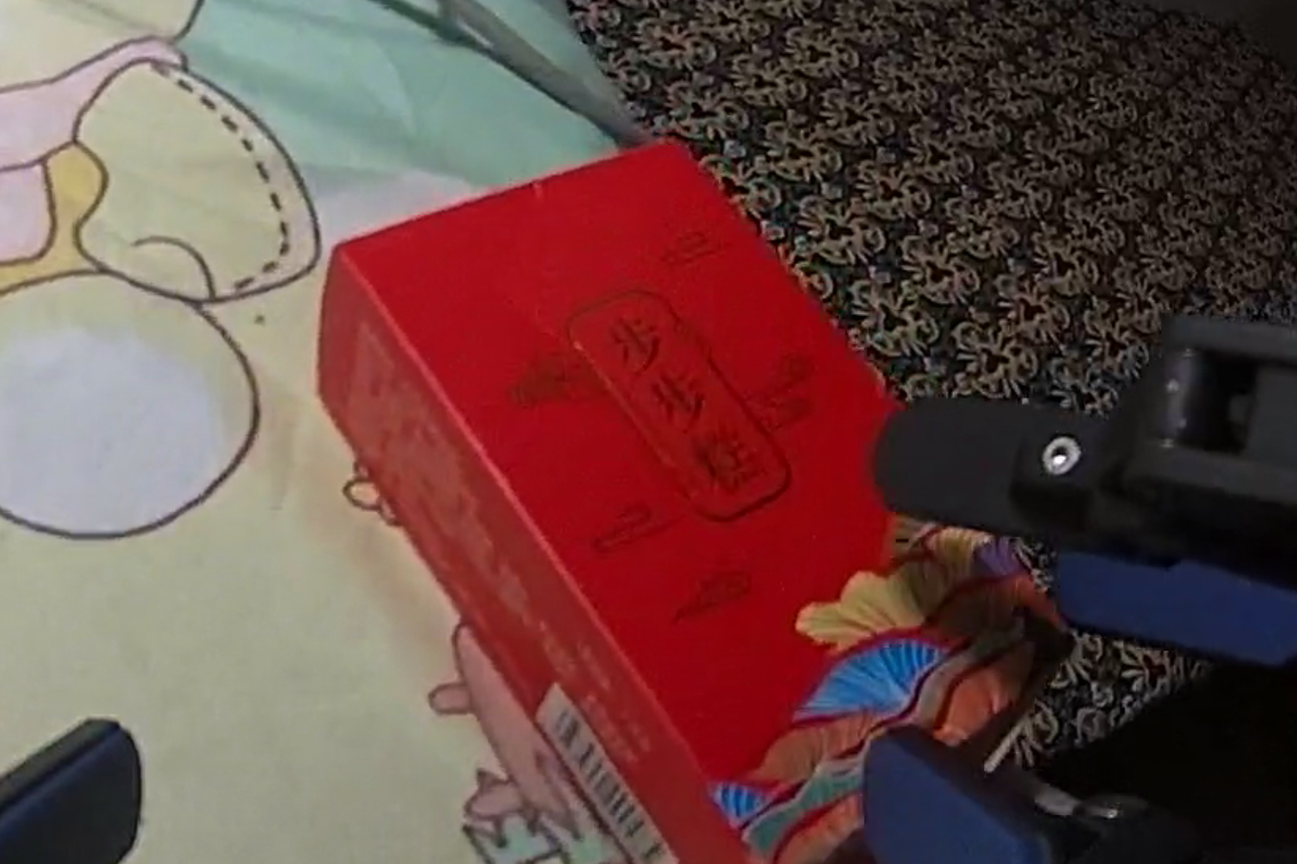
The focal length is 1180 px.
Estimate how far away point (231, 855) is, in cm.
17.4
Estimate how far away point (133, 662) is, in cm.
18.7
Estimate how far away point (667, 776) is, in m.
0.162
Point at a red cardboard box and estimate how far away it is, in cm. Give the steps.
Position in the image: (578, 379)
Endpoints: (471, 628), (863, 364)
Span in pixels = √((863 − 471)² + (628 − 364)²) = 473 px
Actual span ≈ 8.3 cm
Distance from the camera = focal length × actual span / span in pixels = 1180 × 8.3 / 473 = 20.7 cm
